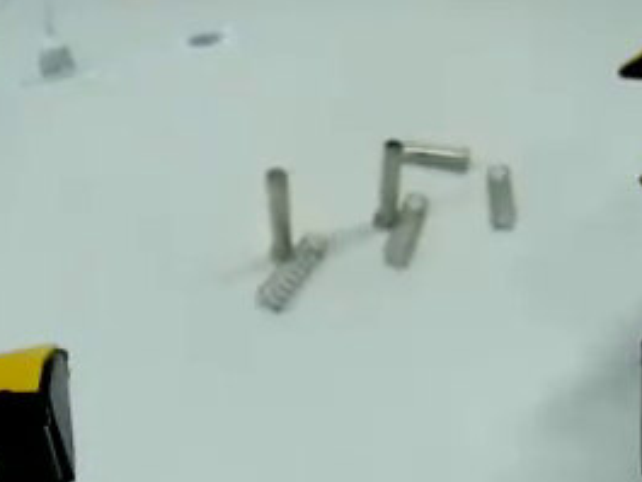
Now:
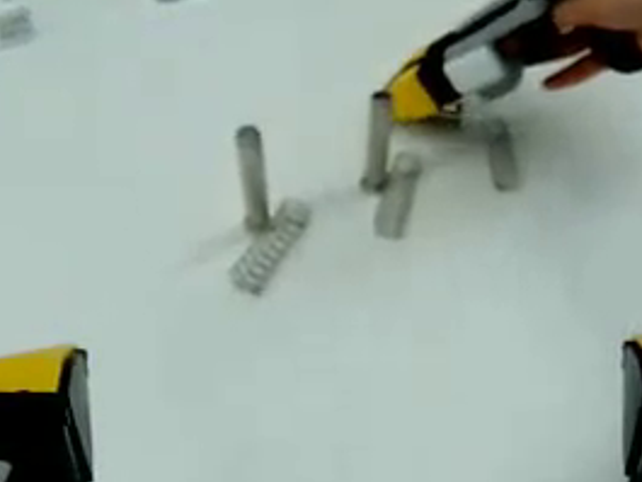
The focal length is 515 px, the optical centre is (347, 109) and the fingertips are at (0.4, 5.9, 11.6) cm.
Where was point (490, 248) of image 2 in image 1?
[492, 280]
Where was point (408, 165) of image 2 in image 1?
[417, 205]
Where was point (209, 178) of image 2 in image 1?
[236, 211]
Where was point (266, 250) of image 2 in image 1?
[288, 276]
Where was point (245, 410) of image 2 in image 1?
[264, 413]
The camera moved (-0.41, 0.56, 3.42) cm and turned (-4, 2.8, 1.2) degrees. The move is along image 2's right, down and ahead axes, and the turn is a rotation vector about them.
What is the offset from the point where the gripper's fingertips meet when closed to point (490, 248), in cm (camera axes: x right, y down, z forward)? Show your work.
Same point in image 1: (492, 280)
Lens distortion: too large to triangulate
Depth ≈ 24.5 cm
Right of the camera ≈ 7.2 cm
Down from the camera ≈ 7.0 cm
From the fingertips = (right, down, depth) - fingertips = (7.2, 7.0, 24.5) - (0.4, 5.9, 11.6) = (6.8, 1.1, 12.9) cm
Between the fingers? no
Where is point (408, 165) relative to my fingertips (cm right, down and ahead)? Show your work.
Same point in image 1: (417, 205)
Lens distortion: too large to triangulate
Depth ≈ 28.7 cm
Right of the camera = (x - centre x) * depth / focal length = (408 - 347) * 28.7 / 515 = 3.4 cm
Down from the camera = (y - centre y) * depth / focal length = (165 - 109) * 28.7 / 515 = 3.1 cm
From the fingertips = (right, down, depth) - fingertips = (3.4, 3.1, 28.7) - (0.4, 5.9, 11.6) = (3.0, -2.8, 17.1) cm
Between the fingers? no
